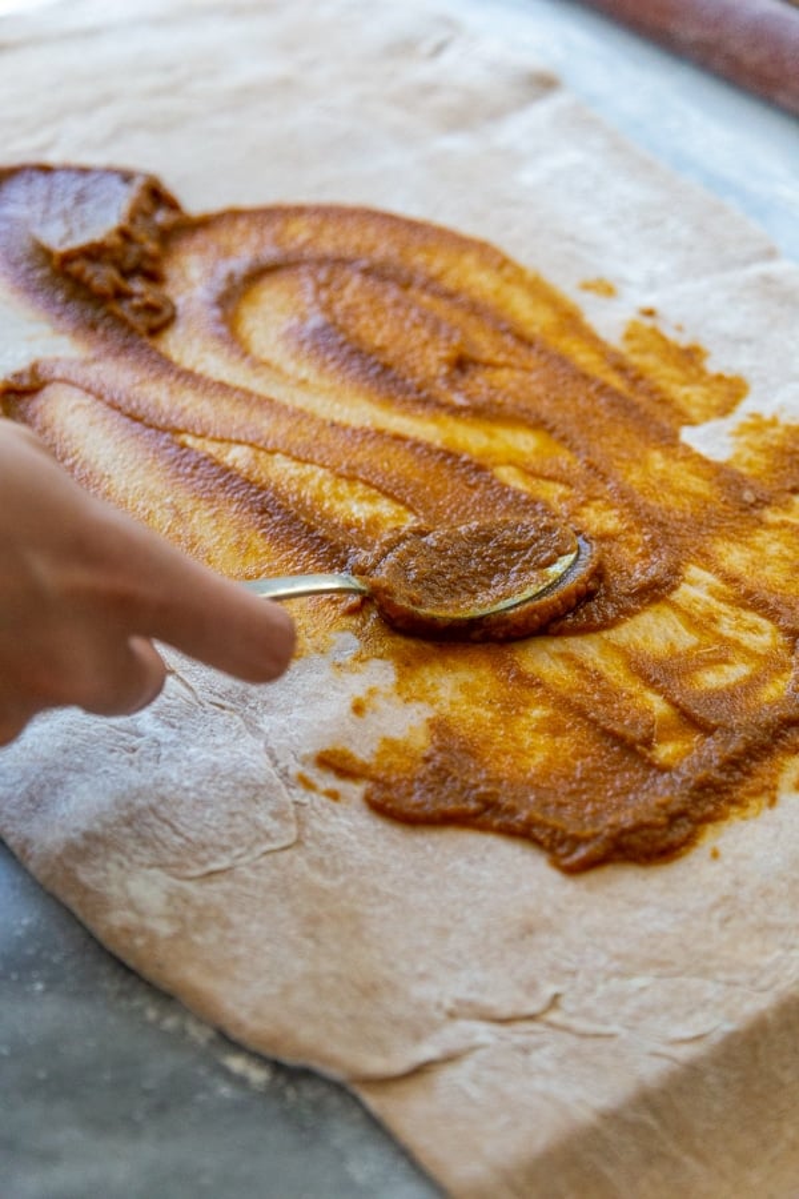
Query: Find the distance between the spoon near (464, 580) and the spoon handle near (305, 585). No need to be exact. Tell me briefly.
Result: ~51 mm
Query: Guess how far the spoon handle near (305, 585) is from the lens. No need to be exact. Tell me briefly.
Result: That's 481 mm.
